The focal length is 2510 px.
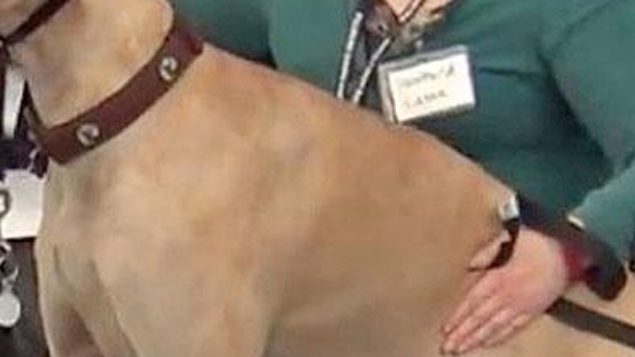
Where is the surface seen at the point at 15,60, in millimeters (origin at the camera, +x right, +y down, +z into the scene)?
(-250, -98, 2092)

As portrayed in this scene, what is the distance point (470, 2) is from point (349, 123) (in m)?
0.30

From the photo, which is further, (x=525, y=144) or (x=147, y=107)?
(x=525, y=144)

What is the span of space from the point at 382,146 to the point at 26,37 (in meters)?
0.35

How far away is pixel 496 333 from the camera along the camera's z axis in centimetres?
225

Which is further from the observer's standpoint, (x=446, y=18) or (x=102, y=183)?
(x=446, y=18)

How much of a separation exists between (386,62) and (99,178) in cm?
46

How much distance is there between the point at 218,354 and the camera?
2.13 m

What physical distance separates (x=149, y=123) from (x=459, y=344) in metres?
0.36

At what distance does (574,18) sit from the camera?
2438mm

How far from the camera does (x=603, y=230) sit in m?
2.30

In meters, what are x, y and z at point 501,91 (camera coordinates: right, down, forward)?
(0.18, -0.09, 2.46)

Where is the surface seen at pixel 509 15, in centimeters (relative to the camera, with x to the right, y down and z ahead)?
(19, -16, 245)

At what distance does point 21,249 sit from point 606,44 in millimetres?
722

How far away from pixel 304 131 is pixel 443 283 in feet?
0.65

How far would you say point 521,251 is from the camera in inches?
89.1

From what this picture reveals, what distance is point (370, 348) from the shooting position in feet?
7.36

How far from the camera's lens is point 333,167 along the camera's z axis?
7.19 feet

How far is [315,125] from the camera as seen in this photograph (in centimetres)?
219

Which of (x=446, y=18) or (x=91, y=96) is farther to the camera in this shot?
(x=446, y=18)

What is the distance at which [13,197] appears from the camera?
2840mm
